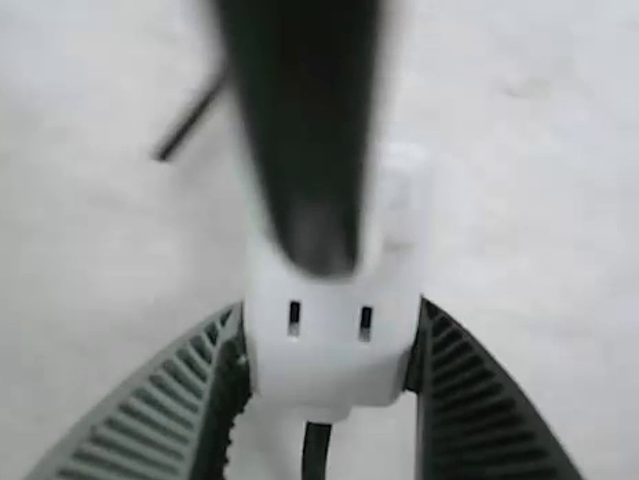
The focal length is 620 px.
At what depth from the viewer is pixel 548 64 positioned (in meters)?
0.117

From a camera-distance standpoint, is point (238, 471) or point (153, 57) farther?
point (238, 471)

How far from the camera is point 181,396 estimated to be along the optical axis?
101 mm

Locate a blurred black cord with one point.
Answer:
(296, 57)

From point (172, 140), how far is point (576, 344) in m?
0.098

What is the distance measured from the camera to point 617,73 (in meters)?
0.118

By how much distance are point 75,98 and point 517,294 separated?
0.326 feet

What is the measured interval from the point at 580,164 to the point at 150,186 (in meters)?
0.086

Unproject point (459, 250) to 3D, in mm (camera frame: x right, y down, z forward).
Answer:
(29, 2, 132)

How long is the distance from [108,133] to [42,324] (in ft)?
0.161

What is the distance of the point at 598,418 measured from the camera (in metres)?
0.150

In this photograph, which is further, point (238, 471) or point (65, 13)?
point (238, 471)

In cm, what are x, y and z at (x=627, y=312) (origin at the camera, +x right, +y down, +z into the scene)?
(6.6, 1.5, 13.9)

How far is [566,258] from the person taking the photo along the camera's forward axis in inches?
5.26

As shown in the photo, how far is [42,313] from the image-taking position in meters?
0.139

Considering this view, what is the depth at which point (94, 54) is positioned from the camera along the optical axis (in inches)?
4.51

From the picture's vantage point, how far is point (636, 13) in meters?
0.113

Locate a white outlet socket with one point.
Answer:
(329, 355)
